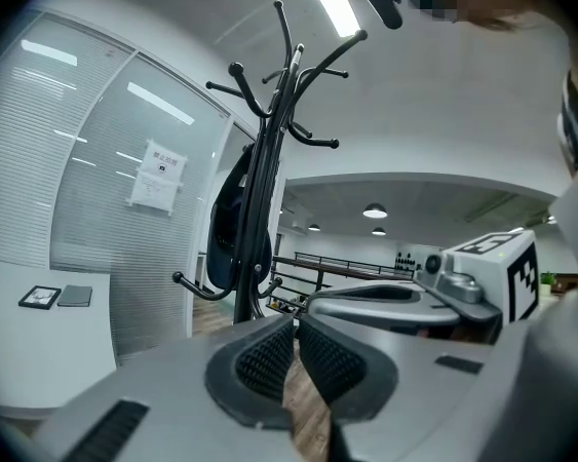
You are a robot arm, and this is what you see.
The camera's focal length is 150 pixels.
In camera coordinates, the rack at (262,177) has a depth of 25 centimetres.
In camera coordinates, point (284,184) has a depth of 223 centimetres.
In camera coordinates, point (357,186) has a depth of 273 centimetres.
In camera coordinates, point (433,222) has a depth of 265 centimetres.
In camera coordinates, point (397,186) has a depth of 230 centimetres.
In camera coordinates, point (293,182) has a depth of 225 centimetres.
